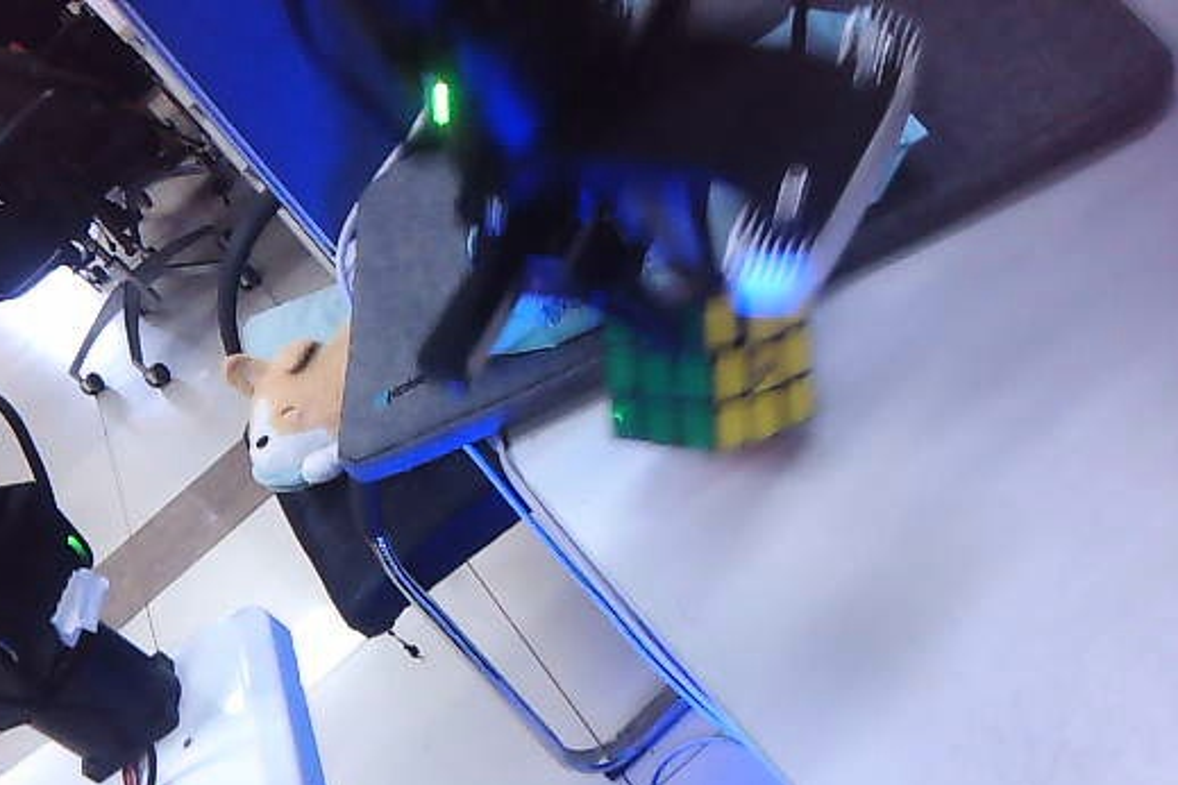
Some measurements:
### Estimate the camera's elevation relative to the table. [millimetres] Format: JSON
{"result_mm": 305}

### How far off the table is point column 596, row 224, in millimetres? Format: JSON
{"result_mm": 157}

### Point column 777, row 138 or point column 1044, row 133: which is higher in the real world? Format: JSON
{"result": "point column 777, row 138"}

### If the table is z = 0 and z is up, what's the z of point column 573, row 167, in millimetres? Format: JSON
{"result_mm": 175}

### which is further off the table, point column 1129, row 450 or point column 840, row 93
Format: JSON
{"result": "point column 840, row 93"}

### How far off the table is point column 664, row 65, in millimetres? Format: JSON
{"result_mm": 177}

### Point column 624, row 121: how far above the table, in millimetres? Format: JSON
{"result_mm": 176}

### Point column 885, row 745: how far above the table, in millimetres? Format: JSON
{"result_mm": 0}

